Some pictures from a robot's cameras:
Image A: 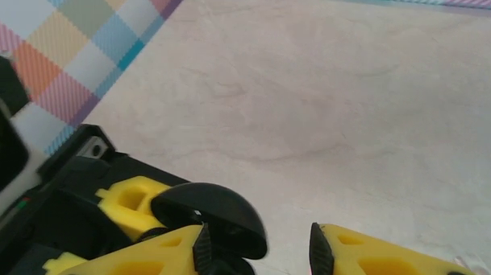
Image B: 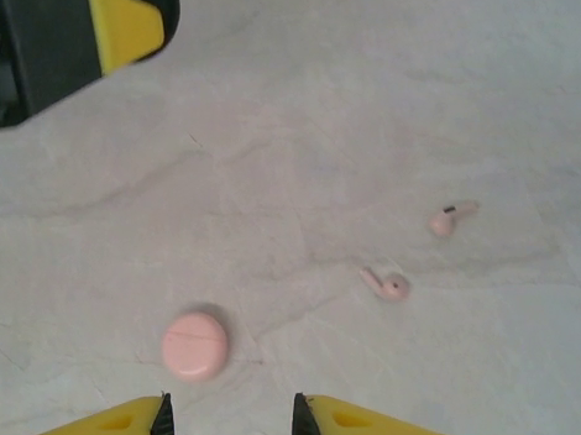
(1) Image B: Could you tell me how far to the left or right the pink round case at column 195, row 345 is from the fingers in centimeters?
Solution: left by 2.2 cm
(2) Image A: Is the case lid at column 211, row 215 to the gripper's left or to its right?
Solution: left
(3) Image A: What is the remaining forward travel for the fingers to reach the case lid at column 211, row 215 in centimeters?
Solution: 1.9 cm
